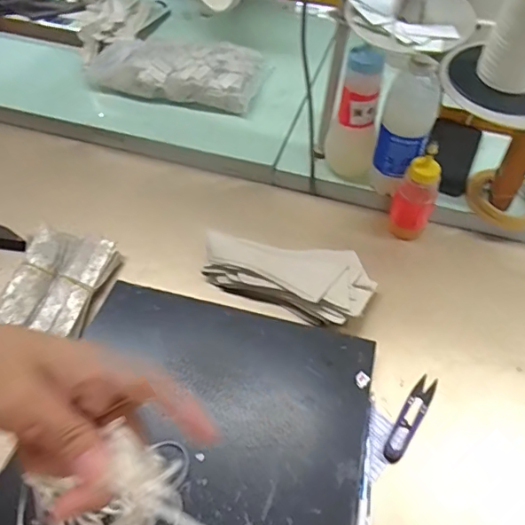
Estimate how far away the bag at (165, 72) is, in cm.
82.0
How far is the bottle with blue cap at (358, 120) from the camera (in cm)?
64.1
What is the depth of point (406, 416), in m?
0.505
